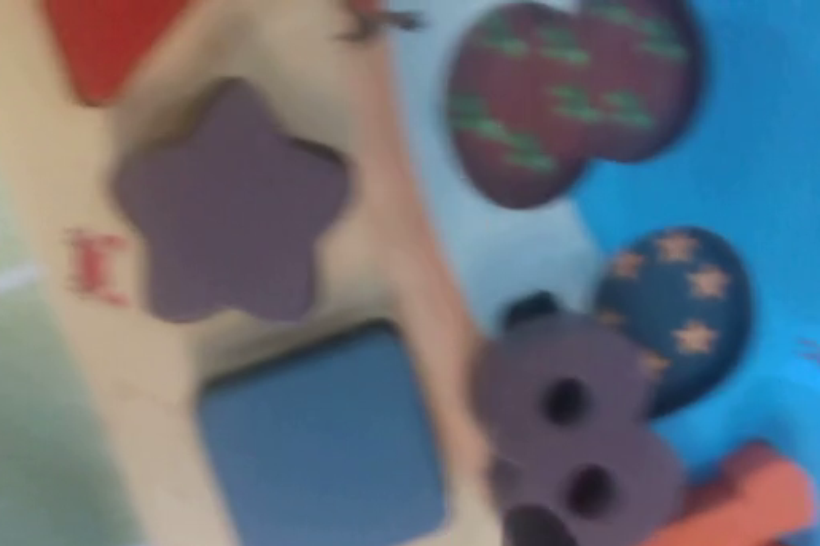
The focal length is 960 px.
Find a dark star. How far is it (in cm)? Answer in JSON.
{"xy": [230, 201], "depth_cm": 13.4}
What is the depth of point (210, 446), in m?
0.144
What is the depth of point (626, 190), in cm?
14.7
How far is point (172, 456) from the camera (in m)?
0.149
